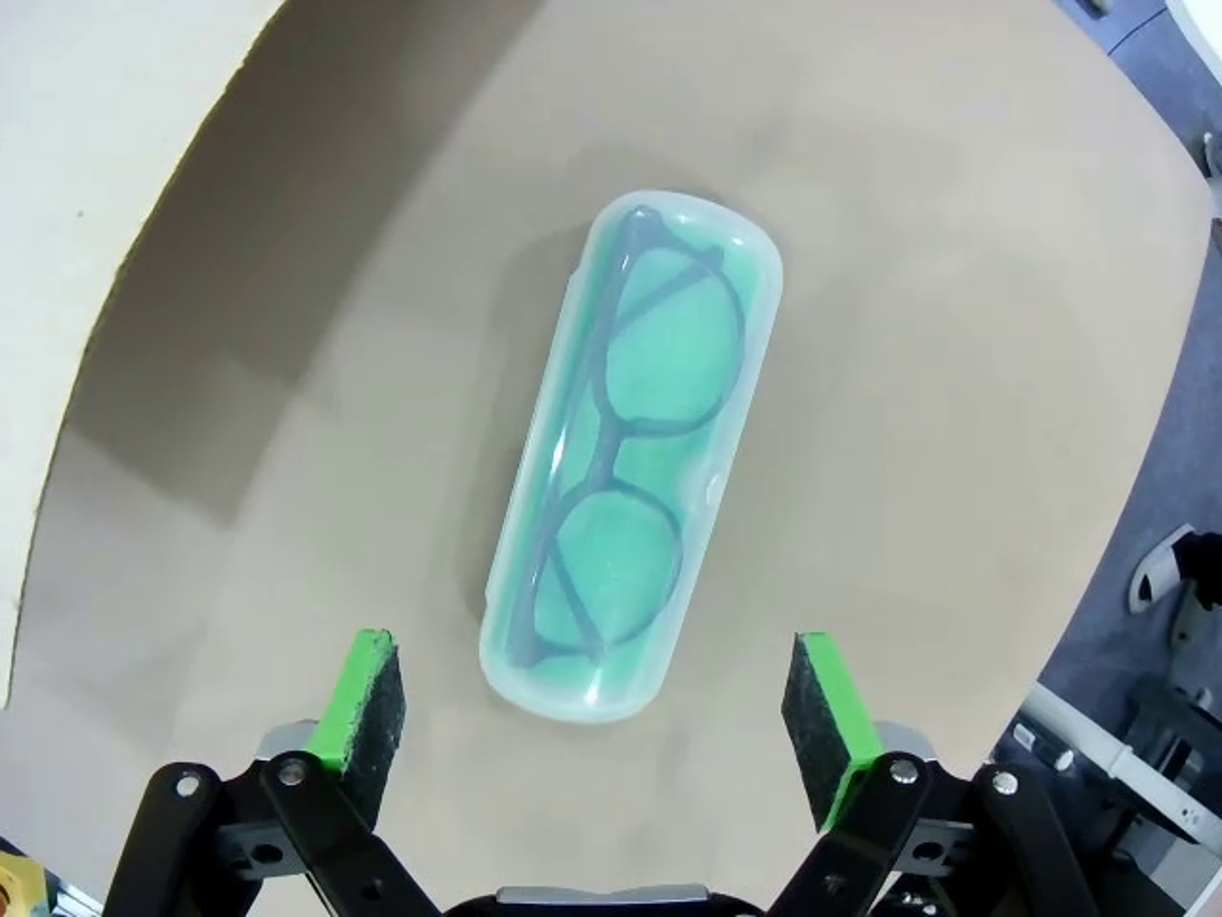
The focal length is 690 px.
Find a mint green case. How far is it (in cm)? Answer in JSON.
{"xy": [673, 297], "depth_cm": 19.5}
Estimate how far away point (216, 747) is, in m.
0.228
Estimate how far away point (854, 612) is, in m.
0.249
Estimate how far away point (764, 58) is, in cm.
20.5
